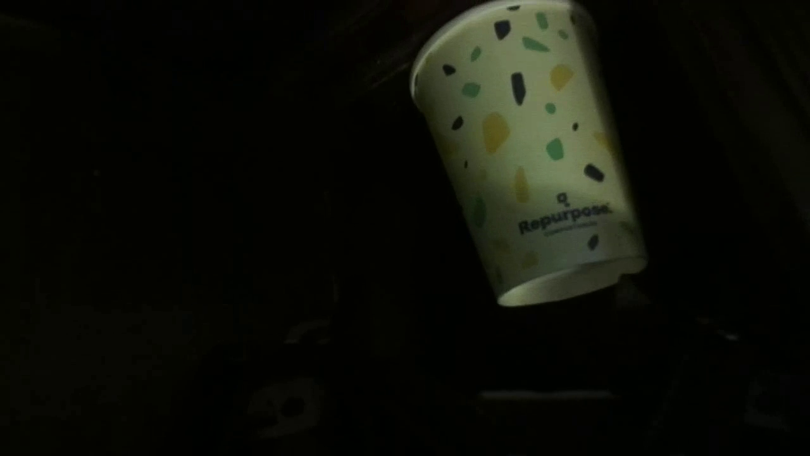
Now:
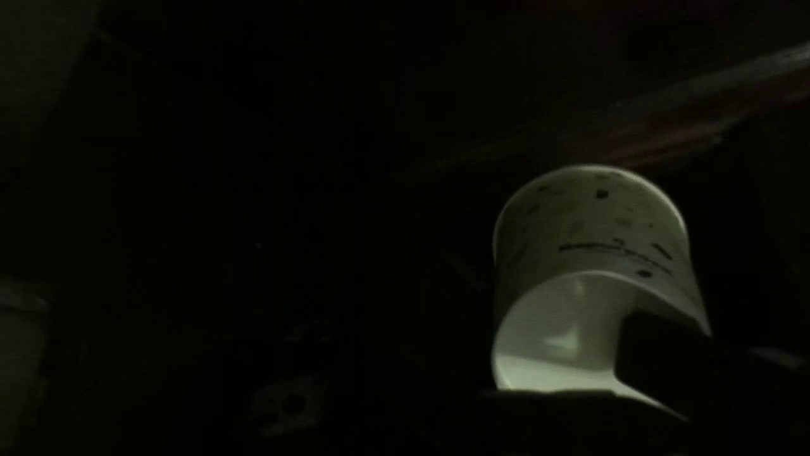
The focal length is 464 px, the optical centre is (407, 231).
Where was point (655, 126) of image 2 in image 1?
out of view
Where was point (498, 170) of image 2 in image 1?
[384, 42]
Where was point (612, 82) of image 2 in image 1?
out of view
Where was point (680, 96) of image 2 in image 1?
out of view
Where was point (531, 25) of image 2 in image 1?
out of view
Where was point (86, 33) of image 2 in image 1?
out of view
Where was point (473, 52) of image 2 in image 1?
out of view
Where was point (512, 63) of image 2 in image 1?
out of view
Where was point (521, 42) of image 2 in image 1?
out of view
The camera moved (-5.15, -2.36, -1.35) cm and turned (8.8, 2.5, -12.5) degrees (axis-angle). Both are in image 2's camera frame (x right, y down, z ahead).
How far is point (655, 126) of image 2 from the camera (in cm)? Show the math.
Same point in image 1: out of view, so can't triangulate
Estimated depth ≈ 21.0 cm
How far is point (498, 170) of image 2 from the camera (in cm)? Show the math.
Same point in image 1: (384, 42)
Lens distortion: small
Without the rotation = (384, 42) rotated by (-8.8, -2.5, 12.5) degrees = (397, 118)
Parallax in x = 397 - 498 = -101 px
Pixels from centre = 397 - 407 = -10 px
Depth = (focal length · move right - pixels from centre · move ahead) / parallax = (464 · (-5.15) - (-10) · (-1.35)) / (-101) = (-2389.6 - 13.5) / (-101) = -2403.1 / (-101) = 23.8 cm
